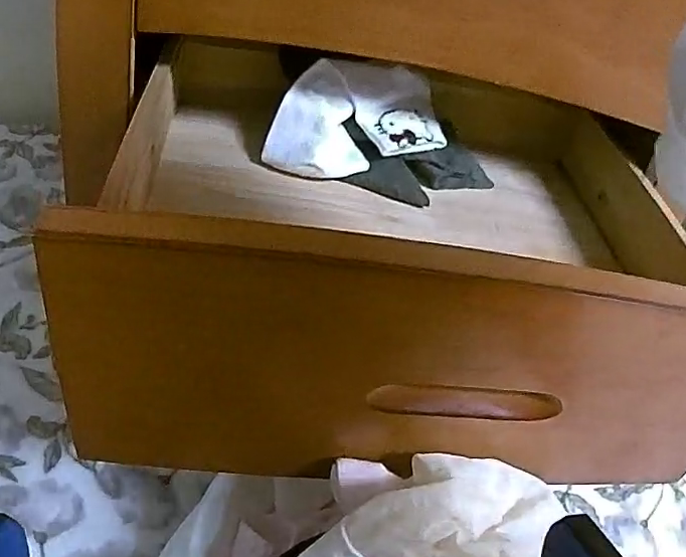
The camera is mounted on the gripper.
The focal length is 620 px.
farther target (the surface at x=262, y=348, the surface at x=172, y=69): the surface at x=172, y=69
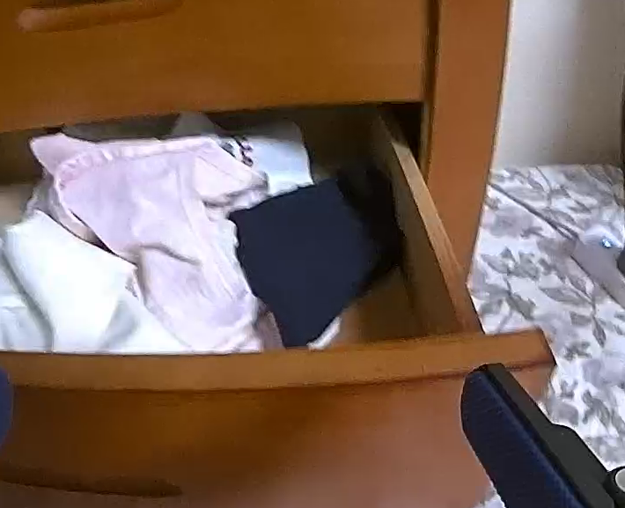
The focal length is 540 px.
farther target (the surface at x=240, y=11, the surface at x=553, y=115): the surface at x=553, y=115
